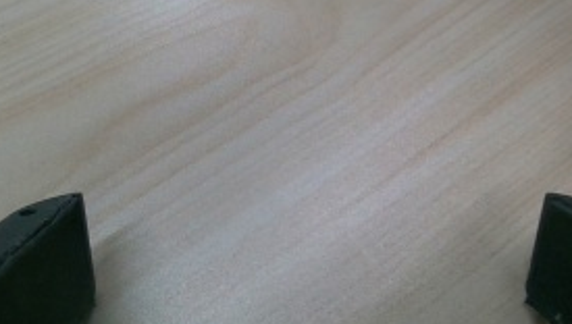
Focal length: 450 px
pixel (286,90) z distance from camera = 12.7 cm
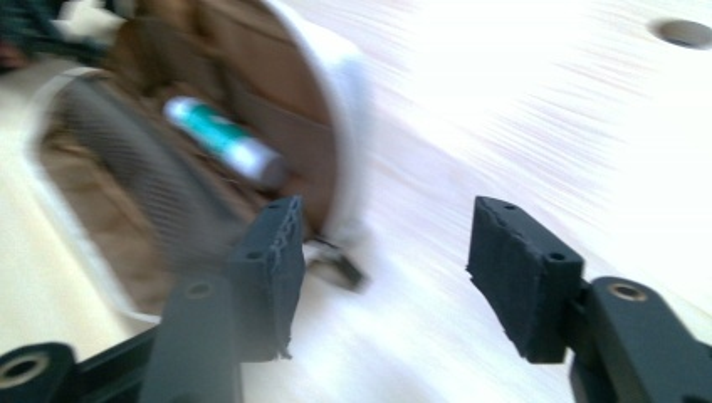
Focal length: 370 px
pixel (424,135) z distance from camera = 25.8 cm
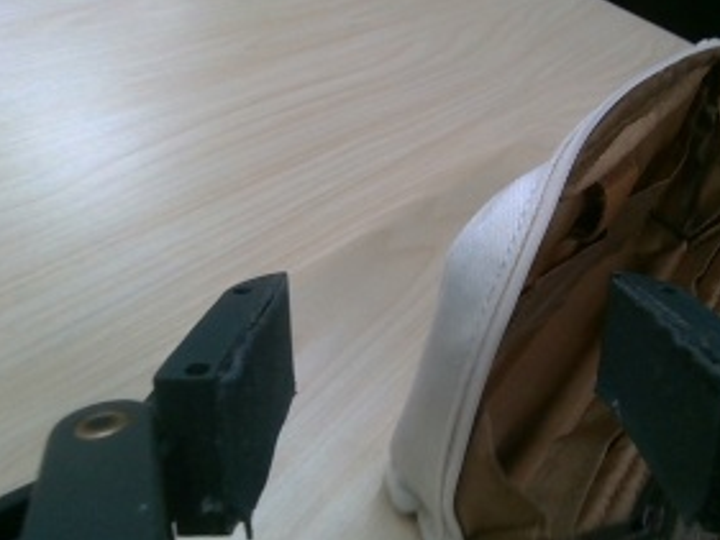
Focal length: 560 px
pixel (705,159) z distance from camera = 15.3 cm
